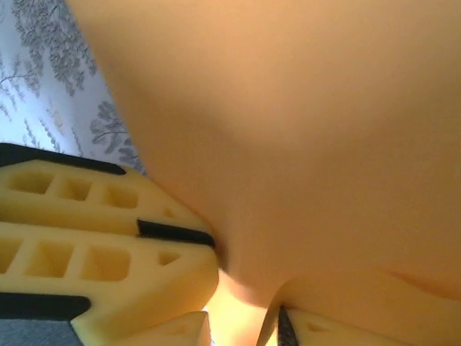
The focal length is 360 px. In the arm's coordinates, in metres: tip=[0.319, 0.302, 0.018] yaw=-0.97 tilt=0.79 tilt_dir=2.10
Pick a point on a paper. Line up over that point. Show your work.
Paper: at (313, 110)
Spot straight below the gripper: (255, 319)
Gap right in the image ≈ 0.012 m
Gap up in the image ≈ 0.057 m
Image right, in the arm's axes = (cos(yaw), sin(yaw)) = (cos(-0.97), sin(-0.97)) = (0.565, -0.825)
Image up, in the arm's axes = (-sin(yaw), cos(yaw)) = (0.825, 0.565)
Move = gap right * image right + gap up * image up = 0.012 * (0.565, -0.825) + 0.057 * (0.825, 0.565) = (0.054, 0.022) m
Target = tip + move = (0.319, 0.302) + (0.054, 0.022) = (0.373, 0.324) m
Length of the move = sqrt(0.054^2 + 0.022^2) = 0.058 m
Lined up already (within 0.02 m)? 0.058 >= 0.02, so no
